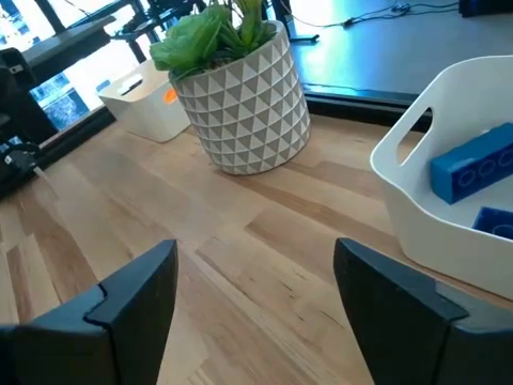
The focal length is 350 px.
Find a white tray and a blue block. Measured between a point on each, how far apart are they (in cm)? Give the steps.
White tray: at (496, 90), depth ~ 24.8 cm
Blue block: at (492, 156), depth ~ 24.1 cm
Offset in the image plane ~ 5.0 cm
Depth offset = 24.8 - 24.1 = 0.7 cm
Total distance = sqrt(offset in the image plane**2 + depth offset**2) = sqrt(5.0**2 + 0.7**2) = 5.0 cm
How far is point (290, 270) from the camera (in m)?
0.280
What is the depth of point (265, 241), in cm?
31.4
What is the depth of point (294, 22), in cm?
354.5
